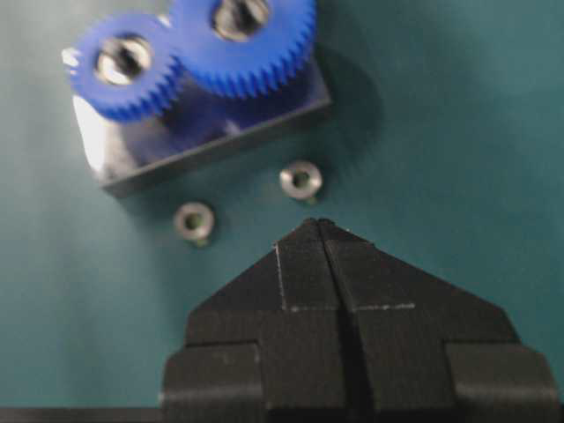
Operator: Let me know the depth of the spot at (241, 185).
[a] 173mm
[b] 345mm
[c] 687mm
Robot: b
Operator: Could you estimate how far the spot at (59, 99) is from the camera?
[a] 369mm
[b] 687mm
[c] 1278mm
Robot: a
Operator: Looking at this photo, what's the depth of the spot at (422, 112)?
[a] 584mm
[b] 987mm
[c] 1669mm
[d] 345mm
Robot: d
